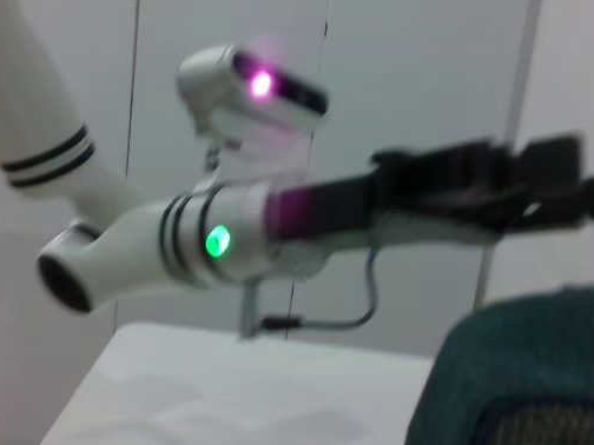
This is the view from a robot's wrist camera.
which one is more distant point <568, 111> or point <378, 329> point <378, 329>
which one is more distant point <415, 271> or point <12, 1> point <415, 271>
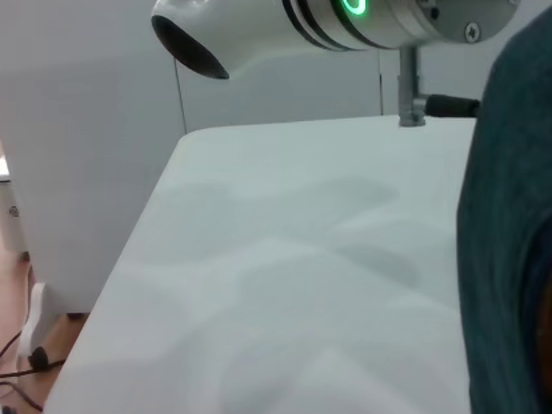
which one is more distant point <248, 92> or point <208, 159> point <248, 92>
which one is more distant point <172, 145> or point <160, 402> point <172, 145>
